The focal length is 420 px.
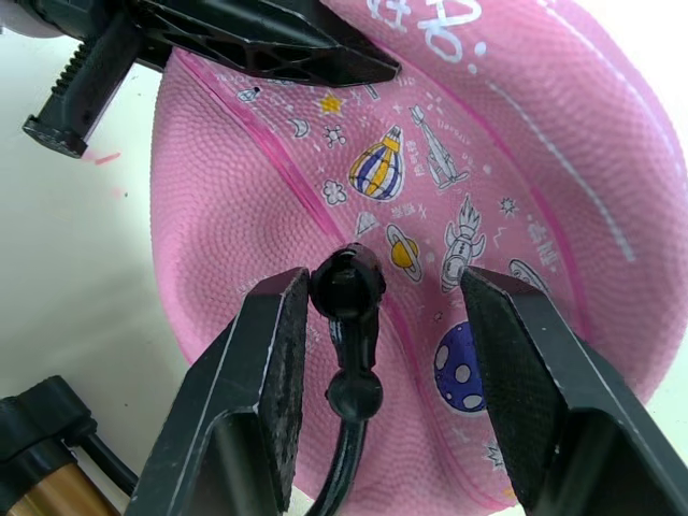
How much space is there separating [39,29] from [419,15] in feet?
0.402

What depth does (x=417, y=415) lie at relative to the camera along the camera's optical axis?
11.5 centimetres

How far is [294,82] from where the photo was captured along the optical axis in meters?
0.126

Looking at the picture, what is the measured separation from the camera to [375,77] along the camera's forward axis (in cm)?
11.6

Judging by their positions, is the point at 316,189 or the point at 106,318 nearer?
the point at 316,189

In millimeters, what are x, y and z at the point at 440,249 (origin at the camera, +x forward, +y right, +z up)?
(121, 28, 2)

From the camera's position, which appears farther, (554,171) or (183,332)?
(183,332)

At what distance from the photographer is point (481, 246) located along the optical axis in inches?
4.38

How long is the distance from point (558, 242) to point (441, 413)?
0.174 ft

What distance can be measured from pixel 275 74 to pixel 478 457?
0.381ft

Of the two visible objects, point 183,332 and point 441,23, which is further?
point 183,332

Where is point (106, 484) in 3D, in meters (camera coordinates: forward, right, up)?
(0.187, -0.105, -0.102)

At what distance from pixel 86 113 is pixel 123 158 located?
0.129 meters

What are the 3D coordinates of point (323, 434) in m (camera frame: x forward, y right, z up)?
(0.124, -0.006, -0.053)

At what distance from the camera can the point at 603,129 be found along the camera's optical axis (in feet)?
0.255

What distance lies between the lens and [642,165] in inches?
3.00

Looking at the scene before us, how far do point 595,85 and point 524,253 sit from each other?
0.039 metres

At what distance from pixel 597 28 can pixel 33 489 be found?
23.4 cm

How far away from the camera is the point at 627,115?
76mm

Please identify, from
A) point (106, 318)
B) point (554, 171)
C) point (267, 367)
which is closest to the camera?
point (267, 367)

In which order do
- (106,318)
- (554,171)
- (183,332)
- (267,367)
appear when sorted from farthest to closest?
(106,318) → (183,332) → (554,171) → (267,367)

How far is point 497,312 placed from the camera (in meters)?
0.077

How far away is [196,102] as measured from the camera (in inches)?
5.34
